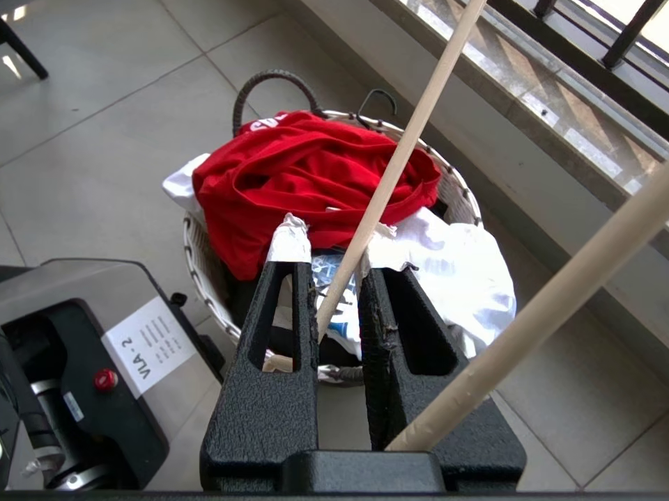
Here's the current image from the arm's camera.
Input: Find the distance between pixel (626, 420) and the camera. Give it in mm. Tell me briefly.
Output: 801 mm from the camera.
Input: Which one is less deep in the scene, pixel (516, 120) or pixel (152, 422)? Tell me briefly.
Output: Closer: pixel (152, 422)
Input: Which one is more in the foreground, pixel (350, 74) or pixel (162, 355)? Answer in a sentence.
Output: Pixel (162, 355) is nearer the lens.
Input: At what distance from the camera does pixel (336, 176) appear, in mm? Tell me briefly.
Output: 519 mm, roughly.
